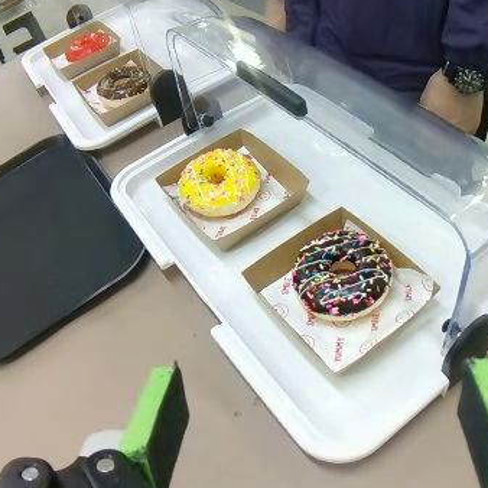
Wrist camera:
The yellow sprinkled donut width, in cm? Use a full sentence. The estimated width of the yellow sprinkled donut is 9.1 cm.
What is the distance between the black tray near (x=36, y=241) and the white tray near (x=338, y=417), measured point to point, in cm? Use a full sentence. The distance from the black tray near (x=36, y=241) to the white tray near (x=338, y=417) is 43.5 cm.
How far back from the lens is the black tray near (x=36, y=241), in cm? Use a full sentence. From the viewpoint of this photo, the black tray near (x=36, y=241) is 60.9 cm away.
